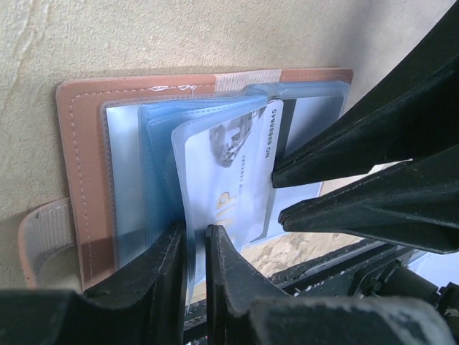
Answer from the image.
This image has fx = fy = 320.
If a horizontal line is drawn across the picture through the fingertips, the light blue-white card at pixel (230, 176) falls above it.
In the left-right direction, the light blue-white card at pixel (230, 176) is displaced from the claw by 0.015 m right.
